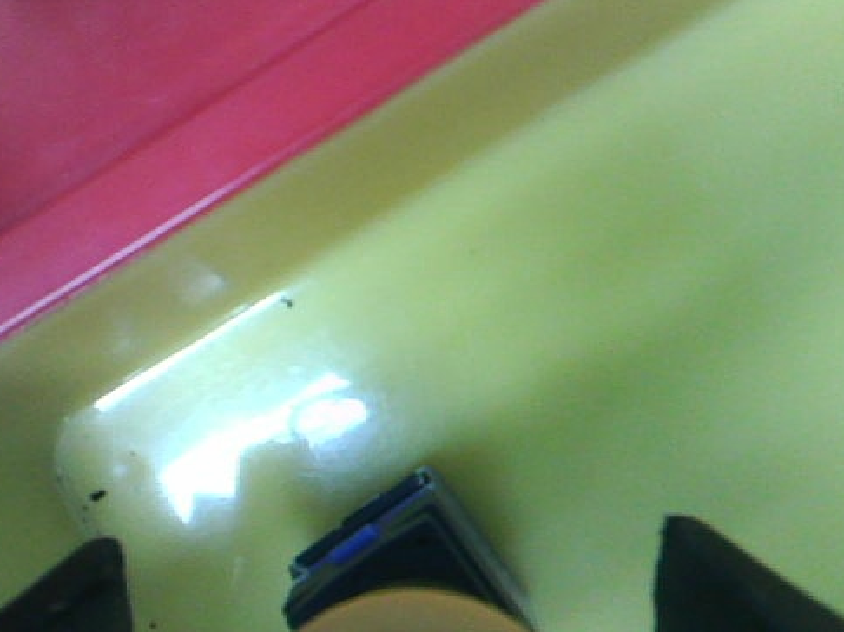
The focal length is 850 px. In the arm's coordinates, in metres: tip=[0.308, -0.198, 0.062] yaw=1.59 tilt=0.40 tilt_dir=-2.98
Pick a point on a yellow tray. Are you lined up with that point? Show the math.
Yellow tray: at (617, 276)
Spot straight below the gripper: (407, 596)
Error right in the image ≈ 0.038 m
Error up in the image ≈ 0.049 m
Image right, in the arm's axes = (cos(yaw), sin(yaw)) = (cos(1.59), sin(1.59)) = (-0.019, 1.000)
Image up, in the arm's axes = (-sin(yaw), cos(yaw)) = (-1.000, -0.019)
Move = error right × image right + error up × image up = 0.038 × (-0.019, 1.000) + 0.049 × (-1.000, -0.019) = (-0.050, 0.037) m
New position = tip + move = (0.308, -0.198) + (-0.050, 0.037) = (0.258, -0.161) m
Distance to move = √((-0.050)² + 0.037²) = 0.062 m
Lined up (within 0.02 m)? 0.062 ≥ 0.02, so no
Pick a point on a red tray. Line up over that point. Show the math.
Red tray: at (30, 134)
Spot straight below the gripper: (407, 596)
Error right in the image ≈ -0.073 m
Error up in the image ≈ 0.078 m
Image right, in the arm's axes = (cos(yaw), sin(yaw)) = (cos(1.59), sin(1.59)) = (-0.019, 1.000)
Image up, in the arm's axes = (-sin(yaw), cos(yaw)) = (-1.000, -0.019)
Move = error right × image right + error up × image up = -0.073 × (-0.019, 1.000) + 0.078 × (-1.000, -0.019) = (-0.077, -0.074) m
New position = tip + move = (0.308, -0.198) + (-0.077, -0.074) = (0.231, -0.272) m
Distance to move = √((-0.077)² + (-0.074)²) = 0.107 m
Lined up before the move (within 0.02 m)? 0.107 ≥ 0.02, so no
